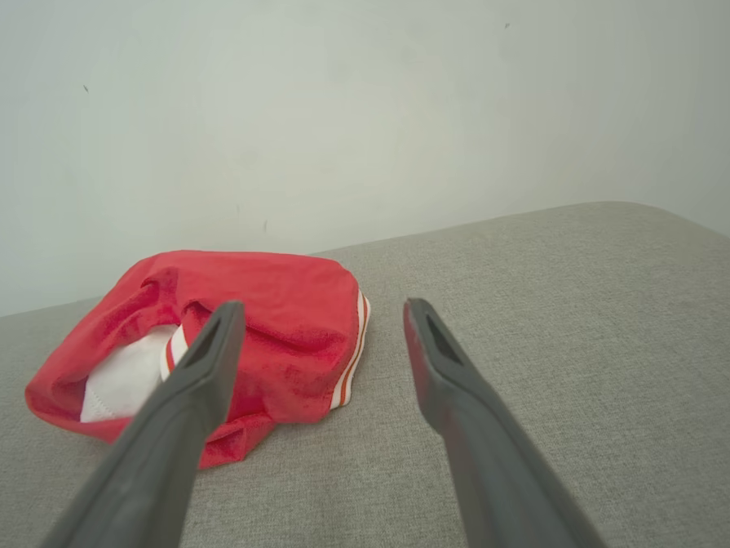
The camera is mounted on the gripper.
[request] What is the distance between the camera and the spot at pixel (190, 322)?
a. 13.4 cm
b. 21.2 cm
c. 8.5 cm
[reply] b
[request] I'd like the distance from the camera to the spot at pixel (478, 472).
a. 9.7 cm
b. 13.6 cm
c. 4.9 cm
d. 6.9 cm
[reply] d
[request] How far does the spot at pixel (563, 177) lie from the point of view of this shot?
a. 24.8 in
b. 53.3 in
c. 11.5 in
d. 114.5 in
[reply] a
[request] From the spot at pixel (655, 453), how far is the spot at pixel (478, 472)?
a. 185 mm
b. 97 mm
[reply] a
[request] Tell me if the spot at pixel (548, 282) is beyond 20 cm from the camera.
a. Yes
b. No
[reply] a
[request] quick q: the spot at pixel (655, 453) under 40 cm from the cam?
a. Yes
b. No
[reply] a
